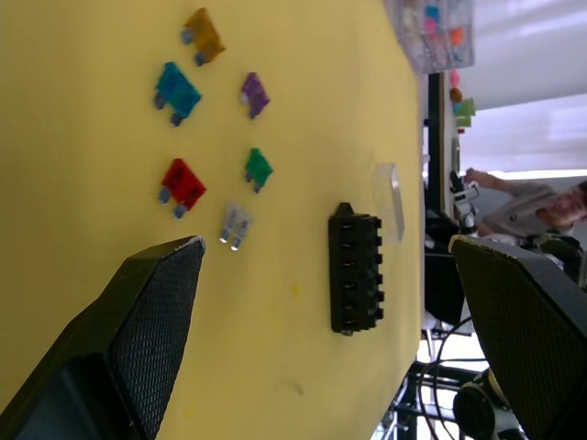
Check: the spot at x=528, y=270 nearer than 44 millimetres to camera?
no
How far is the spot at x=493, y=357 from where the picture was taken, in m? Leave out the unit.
0.079
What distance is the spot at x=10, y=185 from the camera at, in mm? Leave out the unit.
90
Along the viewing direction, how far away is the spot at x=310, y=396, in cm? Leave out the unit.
25.2
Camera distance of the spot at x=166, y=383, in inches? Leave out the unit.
2.9
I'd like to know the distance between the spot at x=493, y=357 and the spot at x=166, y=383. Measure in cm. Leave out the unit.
7.1
